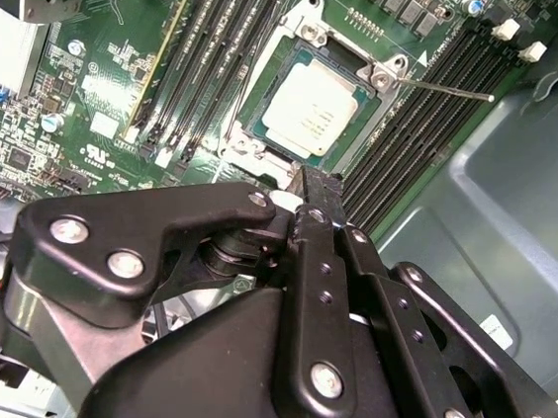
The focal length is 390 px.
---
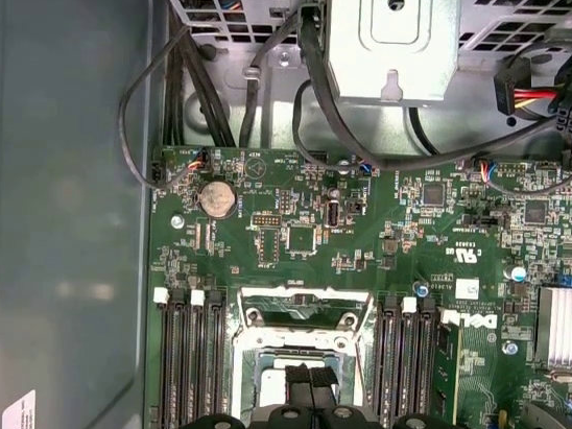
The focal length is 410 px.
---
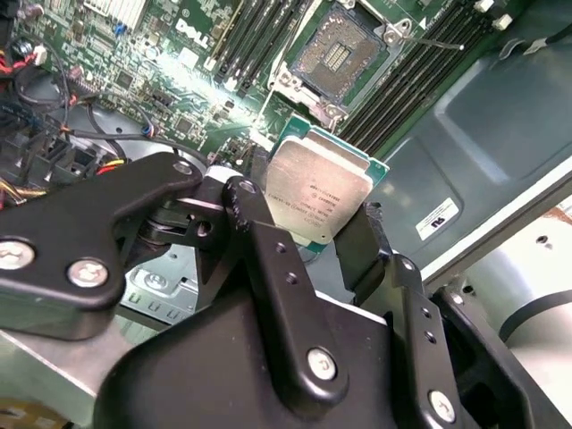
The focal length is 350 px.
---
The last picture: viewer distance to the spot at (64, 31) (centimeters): 26.7
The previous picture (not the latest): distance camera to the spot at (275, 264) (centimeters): 23.9
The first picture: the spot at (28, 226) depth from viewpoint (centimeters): 6.6
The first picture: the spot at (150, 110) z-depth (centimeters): 21.5
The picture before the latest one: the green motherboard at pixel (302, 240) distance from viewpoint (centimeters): 23.8
